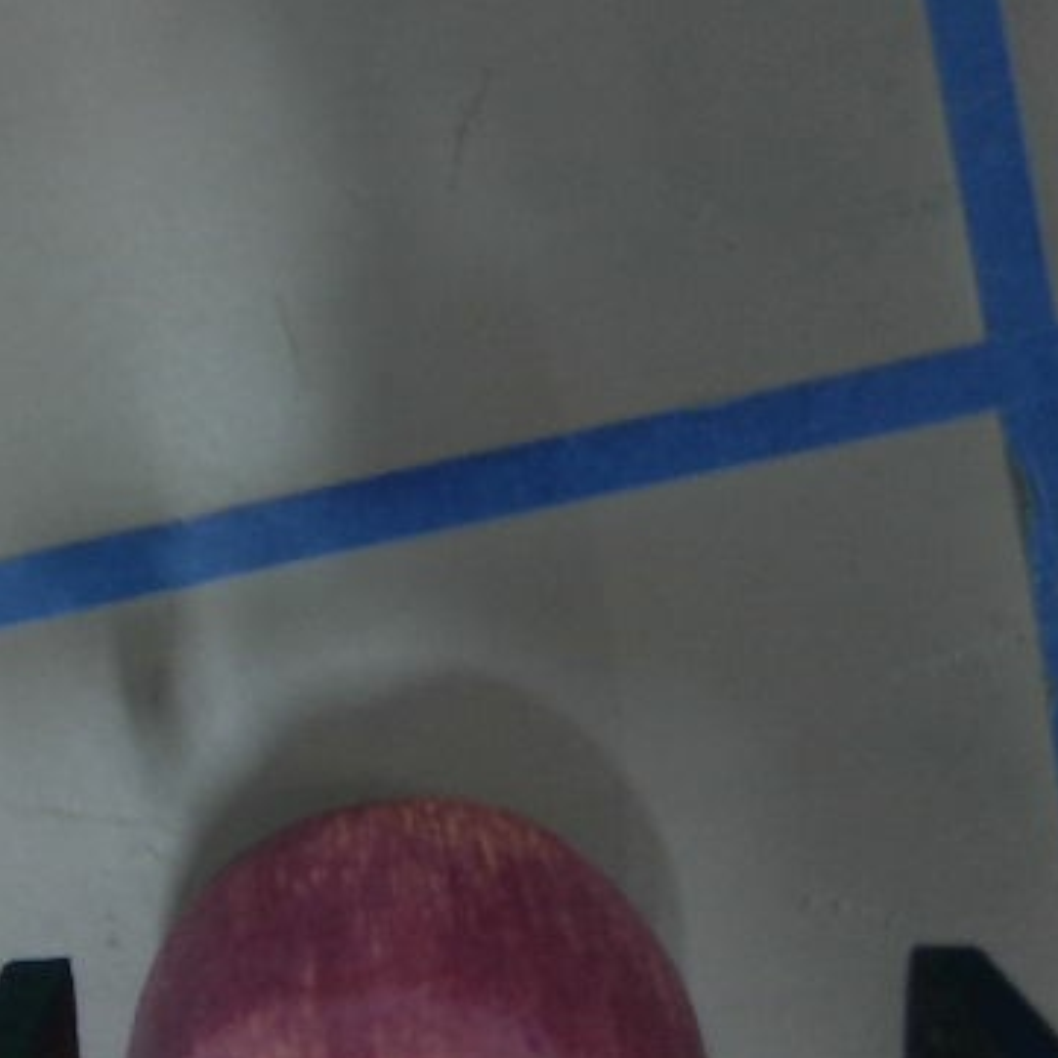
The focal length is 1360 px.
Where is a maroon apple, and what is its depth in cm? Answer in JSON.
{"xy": [411, 1000], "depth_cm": 14.5}
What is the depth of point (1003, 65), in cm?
18.1
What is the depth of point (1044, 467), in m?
0.189
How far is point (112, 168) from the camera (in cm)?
18.2
